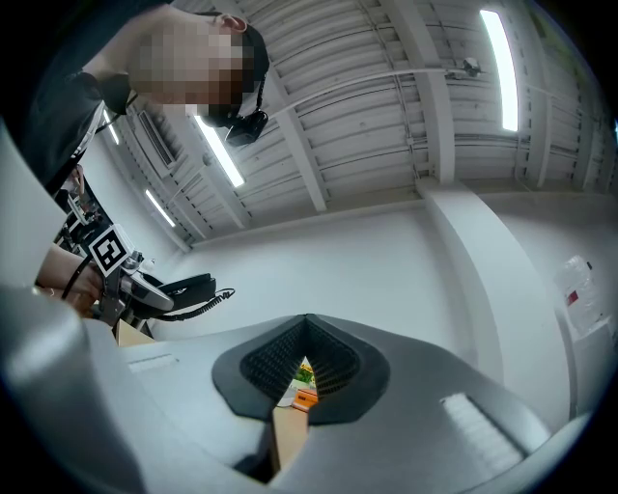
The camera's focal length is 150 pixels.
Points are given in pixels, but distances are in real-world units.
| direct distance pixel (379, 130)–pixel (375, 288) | 1.64 meters. |
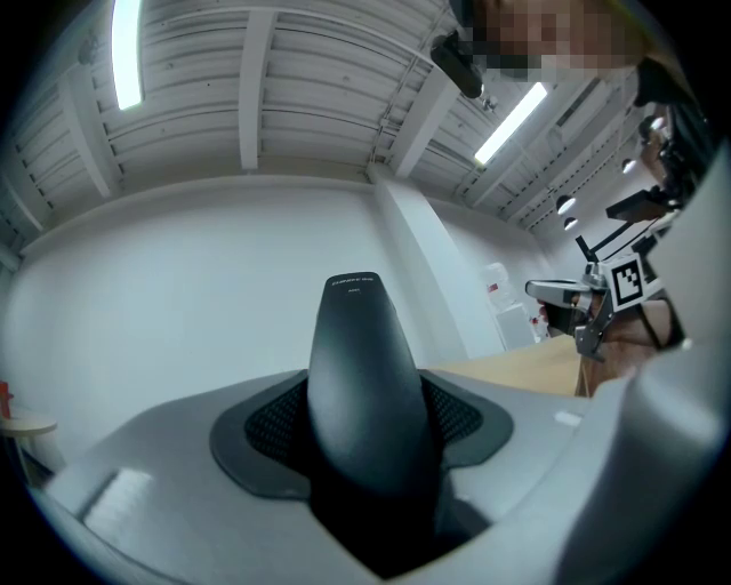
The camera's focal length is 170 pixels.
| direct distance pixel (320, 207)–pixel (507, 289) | 1.88 meters. |
